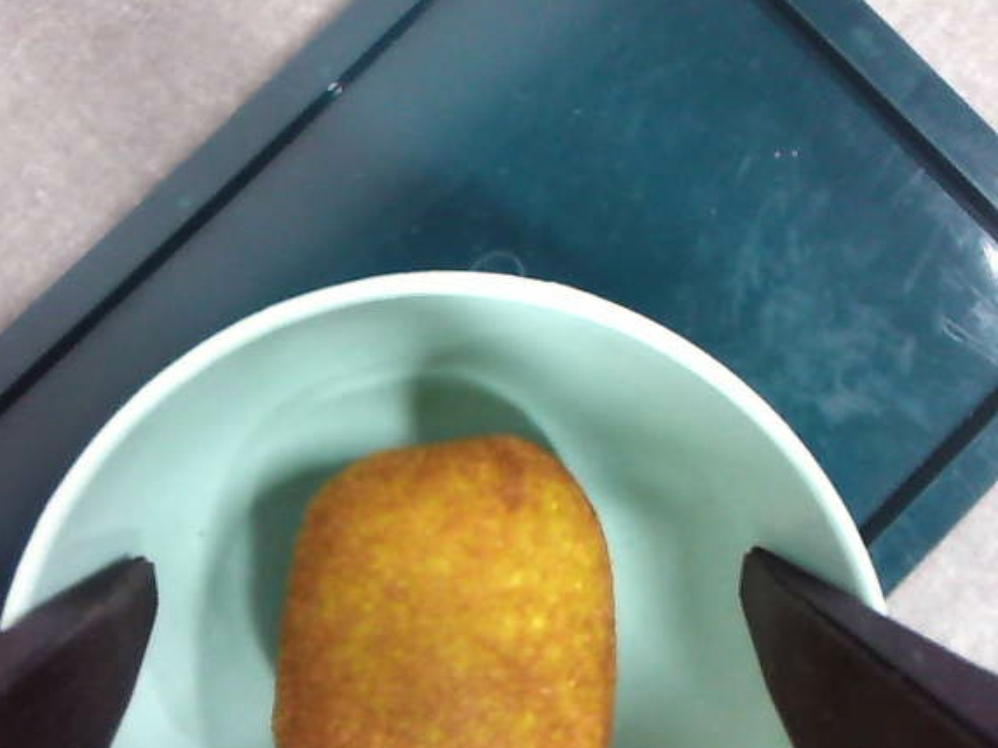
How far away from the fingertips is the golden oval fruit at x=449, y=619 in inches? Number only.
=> 0.4
